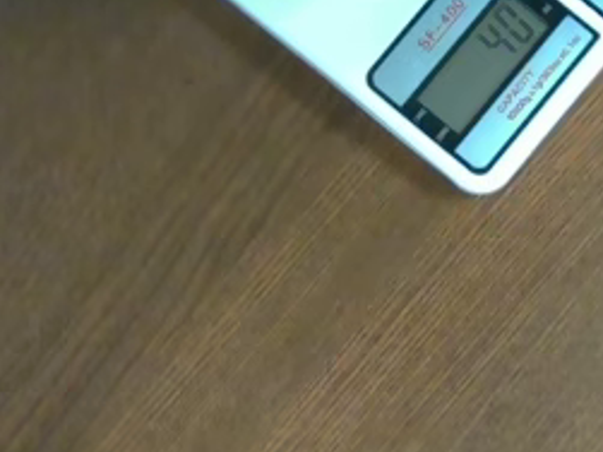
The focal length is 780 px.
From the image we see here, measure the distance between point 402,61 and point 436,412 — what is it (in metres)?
0.129

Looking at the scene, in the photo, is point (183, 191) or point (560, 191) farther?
point (183, 191)

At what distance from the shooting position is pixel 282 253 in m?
0.308

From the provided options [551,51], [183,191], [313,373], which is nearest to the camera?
[551,51]

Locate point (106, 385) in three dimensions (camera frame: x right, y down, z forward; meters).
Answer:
(-0.074, 0.062, 0.317)

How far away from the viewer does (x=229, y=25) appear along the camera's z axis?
0.329m

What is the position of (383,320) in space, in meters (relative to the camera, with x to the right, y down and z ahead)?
(0.031, 0.036, 0.294)

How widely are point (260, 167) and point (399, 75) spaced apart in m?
0.067

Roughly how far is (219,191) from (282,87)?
4.7cm

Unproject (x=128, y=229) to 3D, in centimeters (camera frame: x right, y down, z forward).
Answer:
(-6.6, 0.2, 32.6)

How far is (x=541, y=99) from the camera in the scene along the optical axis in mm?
276

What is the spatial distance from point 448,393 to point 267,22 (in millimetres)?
152

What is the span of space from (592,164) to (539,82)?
0.037 m

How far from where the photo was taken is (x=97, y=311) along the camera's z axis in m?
0.324

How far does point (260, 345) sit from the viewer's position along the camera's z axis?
0.998 feet

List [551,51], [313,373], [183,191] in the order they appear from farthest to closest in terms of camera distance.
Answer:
1. [183,191]
2. [313,373]
3. [551,51]

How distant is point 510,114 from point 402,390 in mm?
109

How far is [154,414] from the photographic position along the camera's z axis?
31.1cm

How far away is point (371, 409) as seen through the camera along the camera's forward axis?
0.289m

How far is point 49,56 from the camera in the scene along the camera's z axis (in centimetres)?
34.7

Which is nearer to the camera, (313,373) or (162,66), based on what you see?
(313,373)

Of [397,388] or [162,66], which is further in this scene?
[162,66]

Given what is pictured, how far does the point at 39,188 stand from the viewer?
0.338 metres
